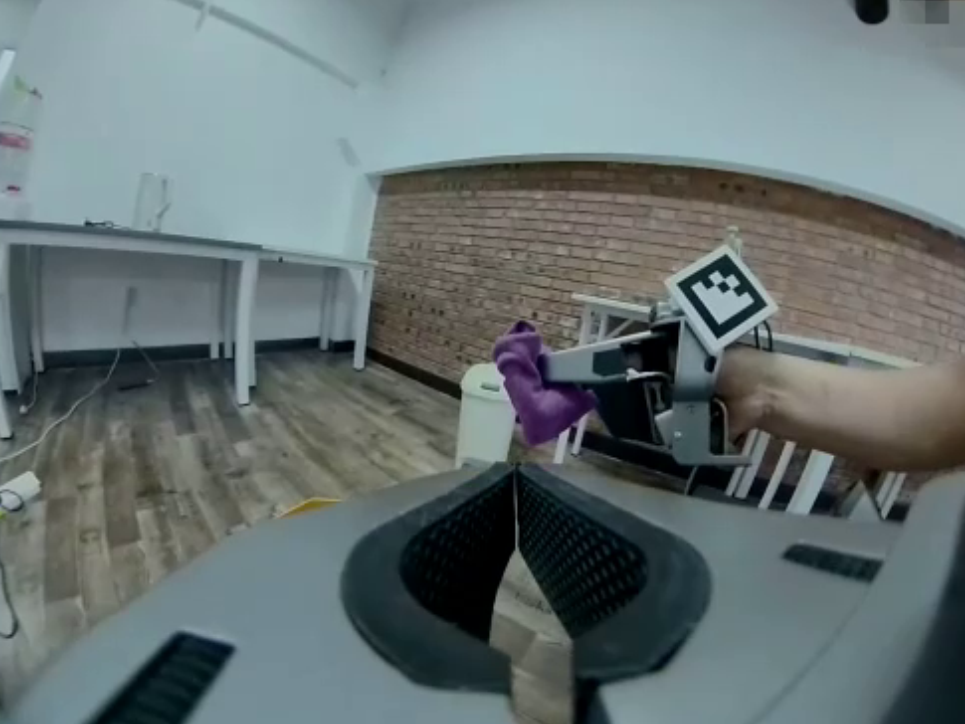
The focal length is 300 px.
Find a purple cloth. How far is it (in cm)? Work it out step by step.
Location: (544, 408)
Endpoints: (495, 343), (566, 426)
Span in the image = √((566 − 495)² + (426 − 343)²) = 109 px
Actual span ≈ 8.9 cm
Distance = focal length × actual span ÷ span in the image = 300 × 8.9 ÷ 109 = 24.5 cm
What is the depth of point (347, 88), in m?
1.762
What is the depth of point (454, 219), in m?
1.816
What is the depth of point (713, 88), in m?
1.048
